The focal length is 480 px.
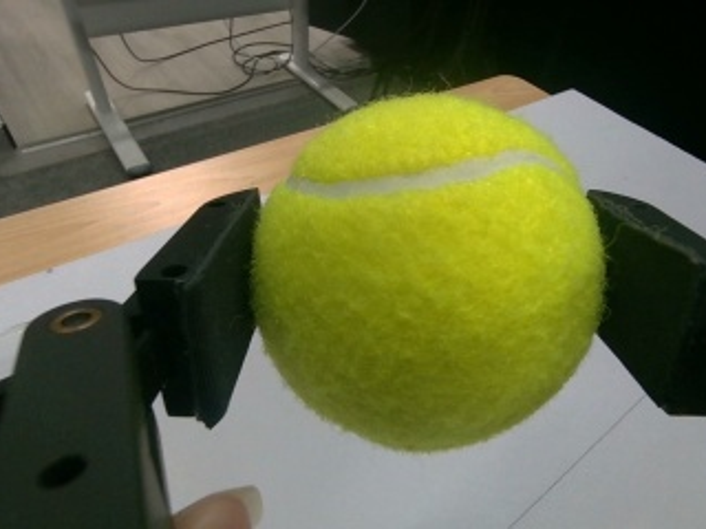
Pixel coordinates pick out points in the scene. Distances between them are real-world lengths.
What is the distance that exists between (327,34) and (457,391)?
2.63m

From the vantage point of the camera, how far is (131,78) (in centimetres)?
198.3

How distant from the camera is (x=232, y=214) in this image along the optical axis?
9.7 cm

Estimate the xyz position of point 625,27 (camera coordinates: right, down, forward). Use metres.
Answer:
(0.637, -0.555, 1.066)

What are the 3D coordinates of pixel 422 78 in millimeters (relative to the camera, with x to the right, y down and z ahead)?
(283, -754, 1917)

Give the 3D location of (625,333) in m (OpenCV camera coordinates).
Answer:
(0.054, 0.014, 0.091)

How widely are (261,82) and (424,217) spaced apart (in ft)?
7.12

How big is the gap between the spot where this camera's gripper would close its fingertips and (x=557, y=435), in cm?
22.2

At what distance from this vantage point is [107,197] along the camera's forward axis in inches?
17.01

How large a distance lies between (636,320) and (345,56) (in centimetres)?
242.7

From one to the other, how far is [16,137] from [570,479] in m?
1.92

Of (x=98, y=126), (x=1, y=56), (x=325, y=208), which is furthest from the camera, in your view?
(x=1, y=56)

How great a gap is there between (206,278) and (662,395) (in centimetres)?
8.2

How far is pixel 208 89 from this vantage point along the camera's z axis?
6.512ft

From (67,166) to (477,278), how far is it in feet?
5.85

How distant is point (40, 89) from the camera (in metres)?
1.87

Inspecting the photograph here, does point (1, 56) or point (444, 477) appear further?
point (1, 56)

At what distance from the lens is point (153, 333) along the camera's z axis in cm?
8.0

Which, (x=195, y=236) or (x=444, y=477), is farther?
(x=444, y=477)

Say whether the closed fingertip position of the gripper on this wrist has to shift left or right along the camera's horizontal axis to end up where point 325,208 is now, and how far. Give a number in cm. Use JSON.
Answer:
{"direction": "left", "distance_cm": 1.8}

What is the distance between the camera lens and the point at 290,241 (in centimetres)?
8.6

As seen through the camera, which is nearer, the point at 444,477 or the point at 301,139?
the point at 444,477

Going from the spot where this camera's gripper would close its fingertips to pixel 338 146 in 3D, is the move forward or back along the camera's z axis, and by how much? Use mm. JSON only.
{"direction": "back", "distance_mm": 20}

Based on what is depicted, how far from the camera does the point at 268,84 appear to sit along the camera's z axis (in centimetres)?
205.0

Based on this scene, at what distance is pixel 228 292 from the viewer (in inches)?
3.53

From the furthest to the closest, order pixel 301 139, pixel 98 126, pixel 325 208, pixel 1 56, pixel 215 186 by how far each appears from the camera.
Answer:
pixel 1 56 > pixel 98 126 > pixel 301 139 > pixel 215 186 > pixel 325 208

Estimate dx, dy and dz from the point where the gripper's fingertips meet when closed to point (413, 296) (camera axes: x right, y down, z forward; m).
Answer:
(-0.004, 0.010, -0.033)
